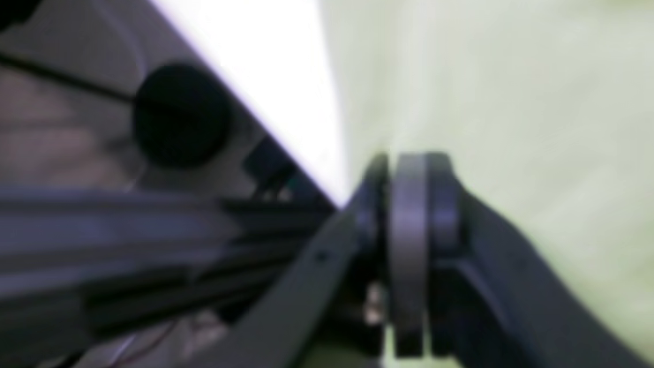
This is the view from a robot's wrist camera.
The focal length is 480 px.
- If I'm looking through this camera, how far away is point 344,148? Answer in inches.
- I'd estimate 6.6 inches.
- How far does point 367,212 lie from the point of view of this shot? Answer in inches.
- Point 367,212 sits about 3.7 inches away.
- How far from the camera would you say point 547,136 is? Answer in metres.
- The depth is 0.140 metres.
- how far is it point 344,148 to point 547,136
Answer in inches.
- About 2.6 inches.
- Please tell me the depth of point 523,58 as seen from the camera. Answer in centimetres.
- Estimated at 14.3 centimetres.
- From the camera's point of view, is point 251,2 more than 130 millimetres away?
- Yep
